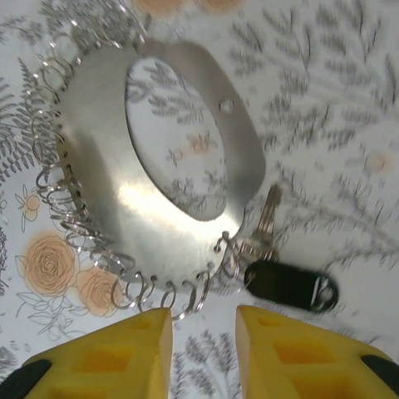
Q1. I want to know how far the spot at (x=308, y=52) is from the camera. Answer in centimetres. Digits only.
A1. 18.4

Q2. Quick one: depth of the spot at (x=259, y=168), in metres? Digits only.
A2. 0.183

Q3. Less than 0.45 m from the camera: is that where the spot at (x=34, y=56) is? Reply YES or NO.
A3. YES

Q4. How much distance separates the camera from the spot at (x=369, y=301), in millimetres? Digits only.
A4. 162

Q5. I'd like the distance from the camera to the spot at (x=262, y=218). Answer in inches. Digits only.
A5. 7.1

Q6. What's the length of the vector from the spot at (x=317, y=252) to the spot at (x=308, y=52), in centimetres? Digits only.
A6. 11.3

